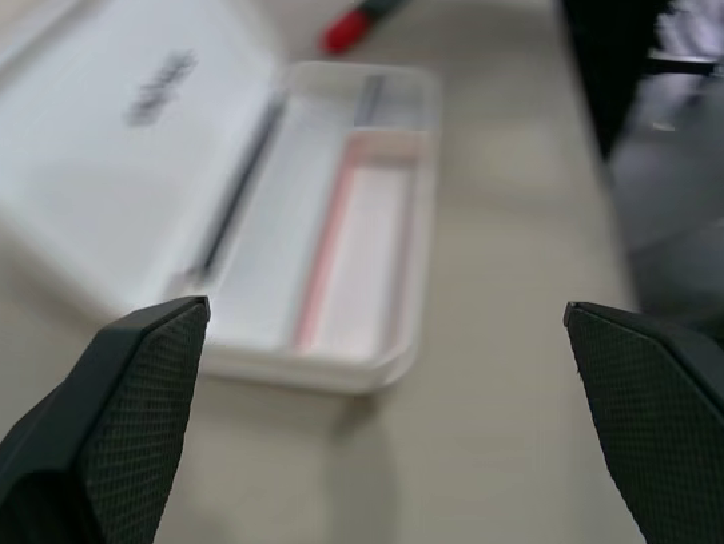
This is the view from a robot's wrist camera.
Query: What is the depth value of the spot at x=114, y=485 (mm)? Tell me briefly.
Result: The distance from the camera to the spot at x=114, y=485 is 63 millimeters.
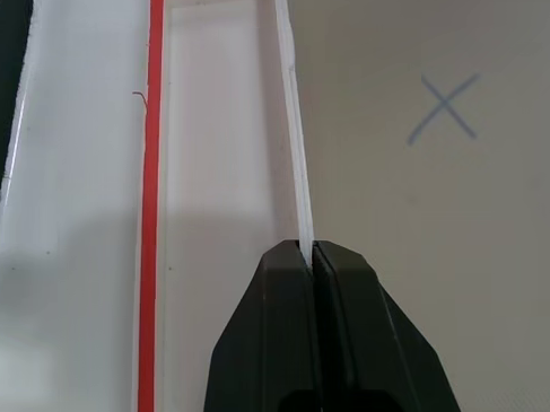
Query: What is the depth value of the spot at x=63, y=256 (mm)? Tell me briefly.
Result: The distance from the camera to the spot at x=63, y=256 is 122 millimeters.
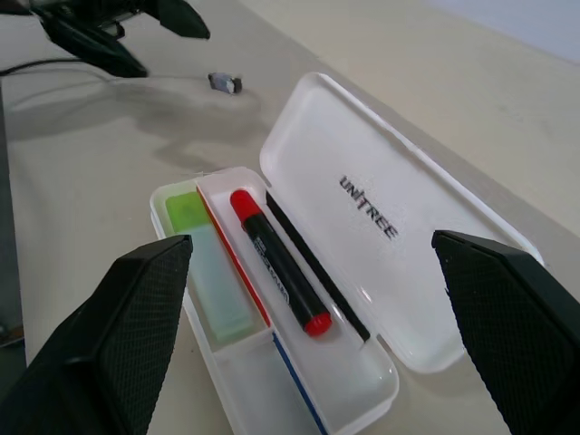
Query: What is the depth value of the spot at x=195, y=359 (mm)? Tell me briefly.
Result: The distance from the camera to the spot at x=195, y=359 is 207 millimeters.
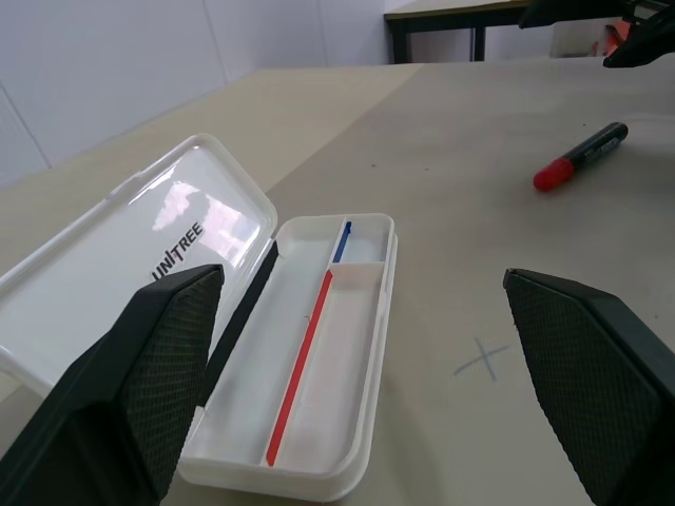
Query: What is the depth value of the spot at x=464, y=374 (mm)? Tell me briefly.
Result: The distance from the camera to the spot at x=464, y=374 is 198 millimeters.
